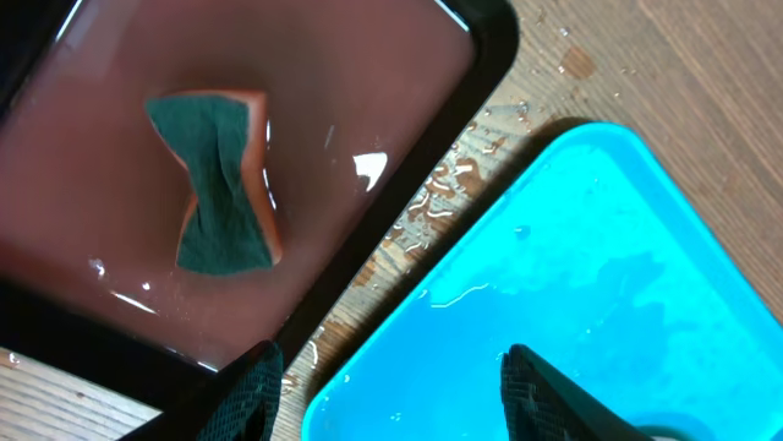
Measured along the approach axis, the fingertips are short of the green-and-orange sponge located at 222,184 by 4.4 inches.
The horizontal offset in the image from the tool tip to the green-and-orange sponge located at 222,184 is 3.3 inches left.
